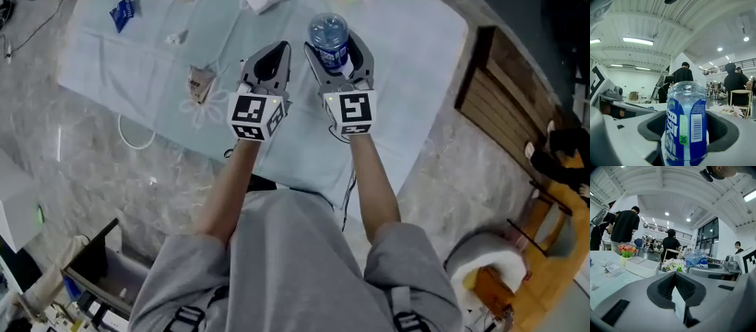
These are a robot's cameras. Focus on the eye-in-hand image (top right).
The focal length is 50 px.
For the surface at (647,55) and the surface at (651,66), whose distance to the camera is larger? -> the surface at (651,66)
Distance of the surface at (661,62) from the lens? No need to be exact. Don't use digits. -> four hundred four centimetres
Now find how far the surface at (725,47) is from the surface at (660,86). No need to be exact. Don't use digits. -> seven hundred sixteen centimetres
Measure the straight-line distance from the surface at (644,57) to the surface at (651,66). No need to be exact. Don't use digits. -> ninety-five centimetres
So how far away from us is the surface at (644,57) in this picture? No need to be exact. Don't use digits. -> three hundred thirty-six centimetres
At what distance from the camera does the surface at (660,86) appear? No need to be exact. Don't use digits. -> one hundred fifty-seven centimetres
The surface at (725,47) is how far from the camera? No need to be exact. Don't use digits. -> three hundred fifty-five centimetres
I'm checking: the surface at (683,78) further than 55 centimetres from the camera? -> yes
